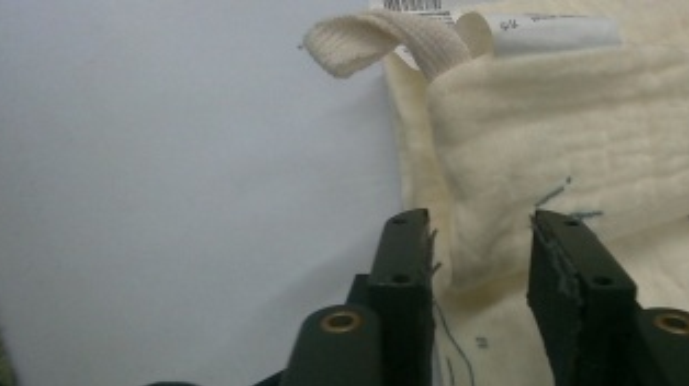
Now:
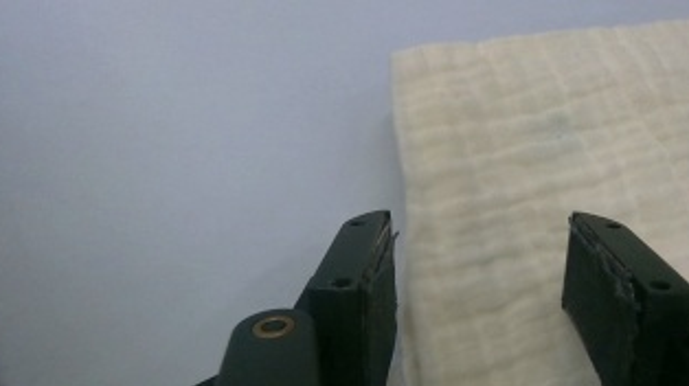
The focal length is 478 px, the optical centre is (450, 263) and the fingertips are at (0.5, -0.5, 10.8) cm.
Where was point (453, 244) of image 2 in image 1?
[430, 141]
